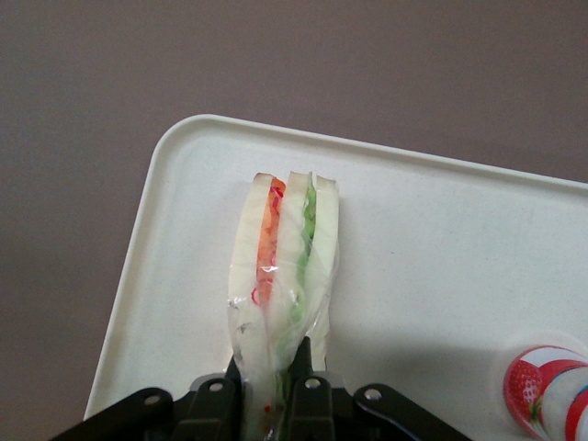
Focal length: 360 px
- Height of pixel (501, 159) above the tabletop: 0.0cm.
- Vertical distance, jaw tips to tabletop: 5.5cm.
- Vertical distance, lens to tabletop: 22.2cm.
